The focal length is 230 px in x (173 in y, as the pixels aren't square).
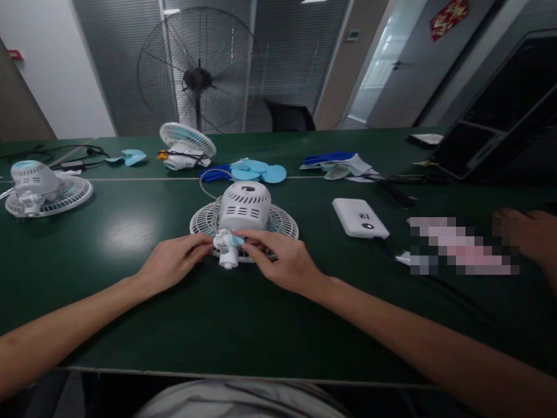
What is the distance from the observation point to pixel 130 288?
269mm

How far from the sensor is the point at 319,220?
593 mm

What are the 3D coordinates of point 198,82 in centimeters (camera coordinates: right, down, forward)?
(-48.0, -105.8, 134.1)

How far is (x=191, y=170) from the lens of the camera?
762 millimetres

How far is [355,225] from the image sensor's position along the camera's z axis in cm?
55.7

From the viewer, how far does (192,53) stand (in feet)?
3.865

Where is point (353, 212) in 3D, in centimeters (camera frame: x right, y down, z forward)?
(15.1, 1.1, 59.5)

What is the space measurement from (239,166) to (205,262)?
0.458 meters

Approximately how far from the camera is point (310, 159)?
2.864 feet

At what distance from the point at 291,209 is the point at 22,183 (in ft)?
2.176

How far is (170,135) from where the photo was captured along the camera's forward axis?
27.38 inches

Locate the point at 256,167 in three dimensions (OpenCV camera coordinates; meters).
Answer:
(-0.068, -0.176, 0.750)

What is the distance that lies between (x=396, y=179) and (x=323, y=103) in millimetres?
2769

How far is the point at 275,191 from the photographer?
0.704 m

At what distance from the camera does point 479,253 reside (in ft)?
1.914

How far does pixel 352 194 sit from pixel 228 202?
0.444 m
